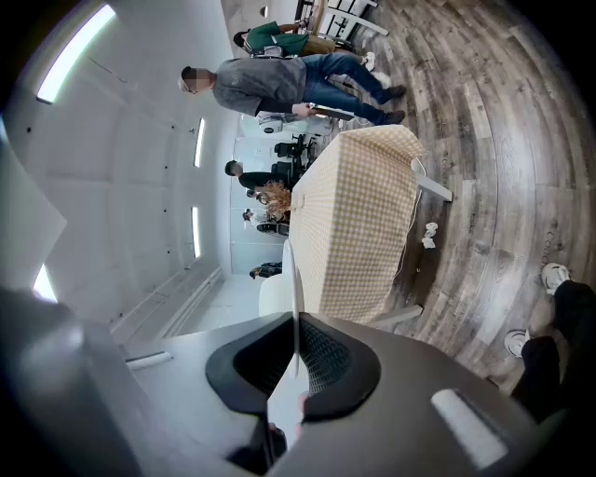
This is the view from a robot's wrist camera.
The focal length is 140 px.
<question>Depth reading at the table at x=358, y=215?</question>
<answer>Close to 1.4 ft.</answer>
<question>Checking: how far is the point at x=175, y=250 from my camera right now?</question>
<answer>It's about 9.6 ft away.</answer>
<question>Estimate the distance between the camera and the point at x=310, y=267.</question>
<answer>Approximately 2.0 ft.</answer>
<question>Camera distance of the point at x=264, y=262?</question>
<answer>I'd estimate 14.5 ft.</answer>
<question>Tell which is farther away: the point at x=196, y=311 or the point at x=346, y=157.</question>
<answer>I'd go with the point at x=196, y=311.</answer>
